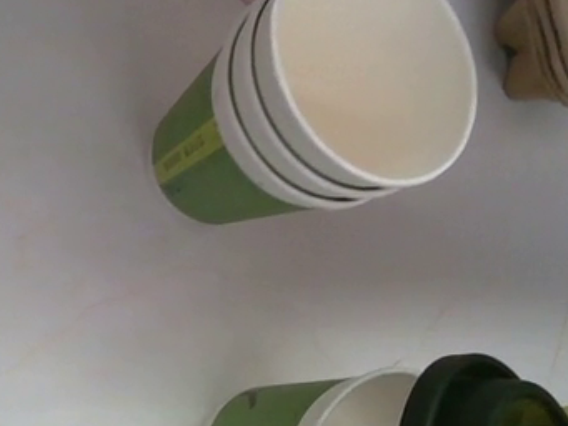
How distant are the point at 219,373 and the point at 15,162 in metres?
0.145

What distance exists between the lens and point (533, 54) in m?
0.460

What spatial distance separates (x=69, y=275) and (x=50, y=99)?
0.284ft

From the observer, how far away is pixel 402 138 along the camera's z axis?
269 millimetres

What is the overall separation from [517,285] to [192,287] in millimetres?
245

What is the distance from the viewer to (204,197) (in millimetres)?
291

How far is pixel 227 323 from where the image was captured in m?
0.339

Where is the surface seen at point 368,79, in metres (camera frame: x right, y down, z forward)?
(0.035, -0.056, 0.285)

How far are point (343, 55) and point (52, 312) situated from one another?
0.172 m

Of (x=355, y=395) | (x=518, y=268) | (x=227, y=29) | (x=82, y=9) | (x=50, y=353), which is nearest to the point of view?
(x=355, y=395)

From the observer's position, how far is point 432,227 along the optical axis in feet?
1.421

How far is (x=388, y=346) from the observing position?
0.395 m

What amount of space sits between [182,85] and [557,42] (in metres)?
0.246

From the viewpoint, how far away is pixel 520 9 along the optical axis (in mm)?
472

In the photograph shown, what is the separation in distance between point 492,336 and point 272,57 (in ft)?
0.999

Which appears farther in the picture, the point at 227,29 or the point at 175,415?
the point at 227,29

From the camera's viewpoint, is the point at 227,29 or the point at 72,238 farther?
the point at 227,29

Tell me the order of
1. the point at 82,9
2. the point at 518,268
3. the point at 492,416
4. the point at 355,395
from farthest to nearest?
the point at 518,268 → the point at 82,9 → the point at 355,395 → the point at 492,416

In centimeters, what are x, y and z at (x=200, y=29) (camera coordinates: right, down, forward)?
(-4.7, -10.2, 36.5)

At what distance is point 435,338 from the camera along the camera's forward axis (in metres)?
0.417

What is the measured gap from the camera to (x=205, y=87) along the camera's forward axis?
258 mm

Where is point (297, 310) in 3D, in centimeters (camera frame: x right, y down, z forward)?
(0.7, 5.4, 36.4)
